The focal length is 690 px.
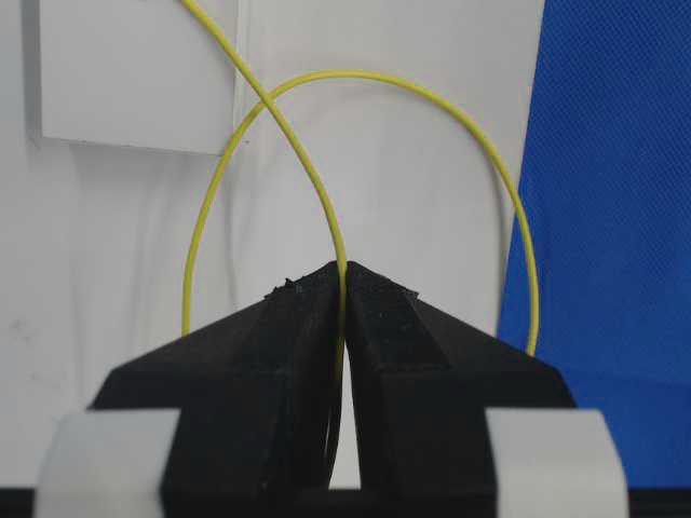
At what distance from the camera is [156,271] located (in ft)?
0.757

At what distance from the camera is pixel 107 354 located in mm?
236

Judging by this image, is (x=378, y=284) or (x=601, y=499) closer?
(x=601, y=499)

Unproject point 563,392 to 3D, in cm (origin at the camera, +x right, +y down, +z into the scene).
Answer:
(2.5, 1.5, 7.4)

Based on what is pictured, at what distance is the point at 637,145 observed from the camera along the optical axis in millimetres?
226

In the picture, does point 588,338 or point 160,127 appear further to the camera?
point 588,338

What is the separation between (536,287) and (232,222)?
0.104 metres

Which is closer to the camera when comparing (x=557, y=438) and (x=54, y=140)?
(x=557, y=438)

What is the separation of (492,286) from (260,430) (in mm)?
179

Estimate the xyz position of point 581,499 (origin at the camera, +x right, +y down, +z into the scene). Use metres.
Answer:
(0.023, 0.023, 0.063)

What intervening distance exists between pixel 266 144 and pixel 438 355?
0.480 ft

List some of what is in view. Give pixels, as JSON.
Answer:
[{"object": "solder", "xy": [324, 206]}]

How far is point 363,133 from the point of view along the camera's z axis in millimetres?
223

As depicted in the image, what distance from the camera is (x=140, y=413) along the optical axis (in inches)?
2.75

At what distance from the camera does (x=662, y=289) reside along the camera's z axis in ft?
0.780

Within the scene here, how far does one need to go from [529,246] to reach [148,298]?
0.128 m

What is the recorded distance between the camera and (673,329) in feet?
0.791

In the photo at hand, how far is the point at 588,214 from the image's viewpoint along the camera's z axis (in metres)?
0.231
